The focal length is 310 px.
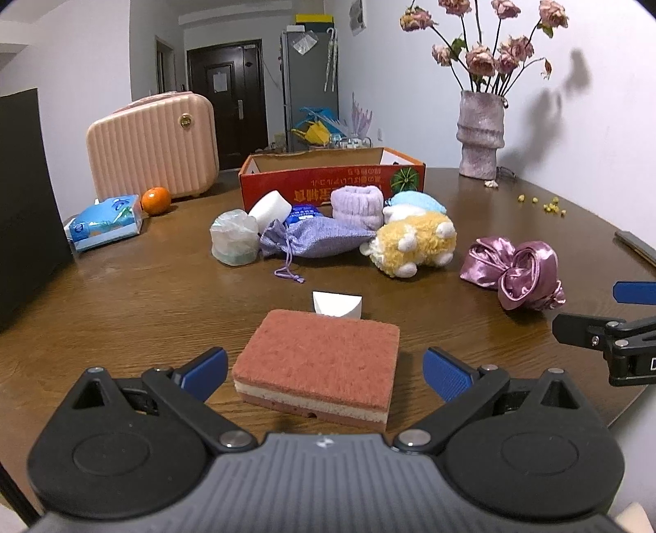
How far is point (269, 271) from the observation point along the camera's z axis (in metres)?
0.342

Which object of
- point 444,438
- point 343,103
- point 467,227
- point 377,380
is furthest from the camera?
point 343,103

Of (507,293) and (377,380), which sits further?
(507,293)

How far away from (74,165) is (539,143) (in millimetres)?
3454

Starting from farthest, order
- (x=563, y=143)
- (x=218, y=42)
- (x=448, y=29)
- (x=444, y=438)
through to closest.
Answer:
(x=218, y=42) > (x=448, y=29) > (x=563, y=143) > (x=444, y=438)

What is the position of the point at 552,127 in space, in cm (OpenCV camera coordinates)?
(63.1, -41.0, 60.7)

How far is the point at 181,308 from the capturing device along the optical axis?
285mm

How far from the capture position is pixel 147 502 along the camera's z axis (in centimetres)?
3.5

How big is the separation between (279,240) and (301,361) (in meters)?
0.189

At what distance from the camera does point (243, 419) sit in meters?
0.179

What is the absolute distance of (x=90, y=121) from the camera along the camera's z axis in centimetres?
194.6

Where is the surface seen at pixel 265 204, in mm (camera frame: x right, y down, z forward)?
(-83, -96, 407)

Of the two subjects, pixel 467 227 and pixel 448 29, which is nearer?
pixel 467 227

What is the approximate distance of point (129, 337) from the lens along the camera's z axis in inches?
9.68

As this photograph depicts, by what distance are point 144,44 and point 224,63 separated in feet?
6.206

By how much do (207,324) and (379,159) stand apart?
23.65 inches

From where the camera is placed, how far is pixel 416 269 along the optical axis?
307 millimetres

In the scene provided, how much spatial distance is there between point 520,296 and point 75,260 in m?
0.630

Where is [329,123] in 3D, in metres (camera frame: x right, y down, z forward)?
(0.029, -1.275, 2.372)

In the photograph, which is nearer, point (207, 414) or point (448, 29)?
point (207, 414)

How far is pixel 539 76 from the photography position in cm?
58.0

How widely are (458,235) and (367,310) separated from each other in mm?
221

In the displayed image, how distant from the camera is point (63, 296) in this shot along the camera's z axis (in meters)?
0.307
